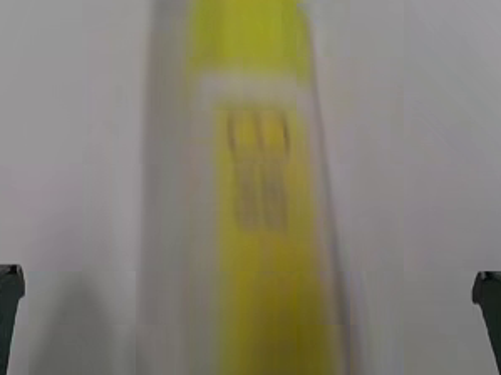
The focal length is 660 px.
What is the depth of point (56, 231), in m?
0.13
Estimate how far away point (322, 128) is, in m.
0.15
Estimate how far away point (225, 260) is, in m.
0.12
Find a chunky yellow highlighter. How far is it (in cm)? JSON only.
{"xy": [268, 337], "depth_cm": 11.5}
